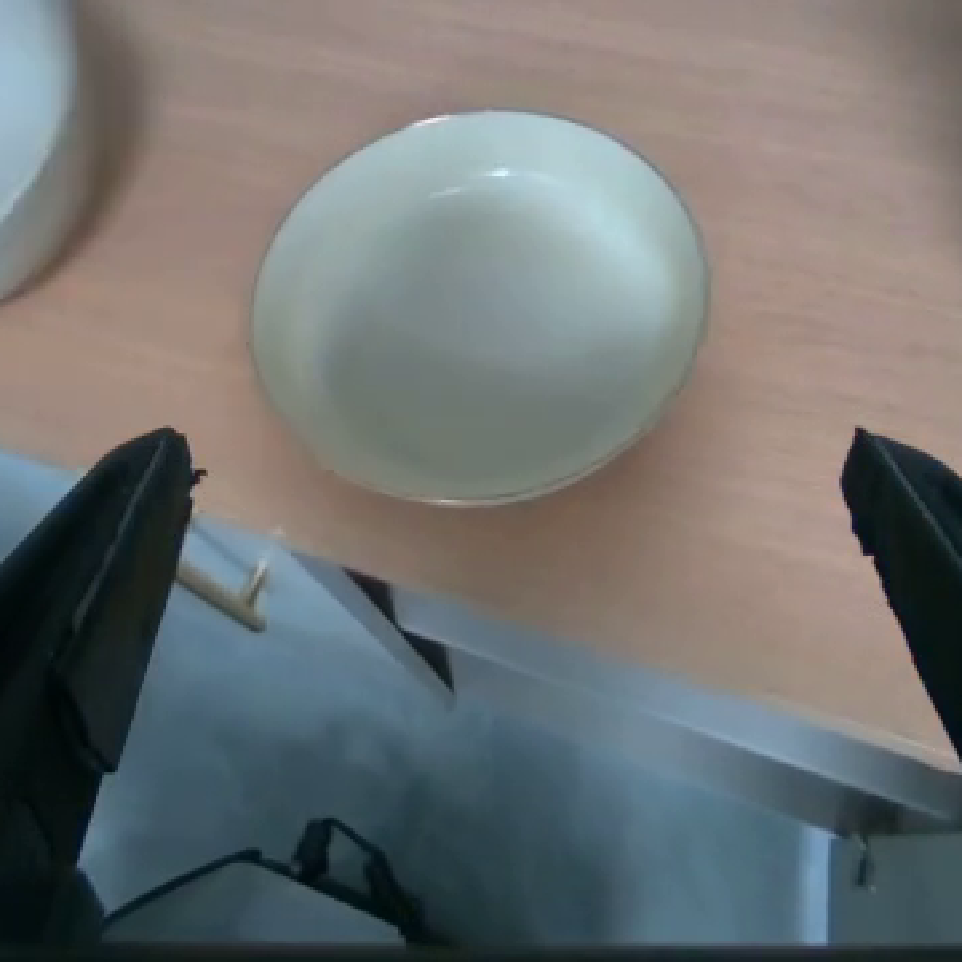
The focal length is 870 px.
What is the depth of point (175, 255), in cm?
33.8
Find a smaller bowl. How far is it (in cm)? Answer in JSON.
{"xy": [476, 332], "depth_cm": 30.6}
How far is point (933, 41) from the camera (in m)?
0.35
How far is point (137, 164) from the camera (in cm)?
36.3
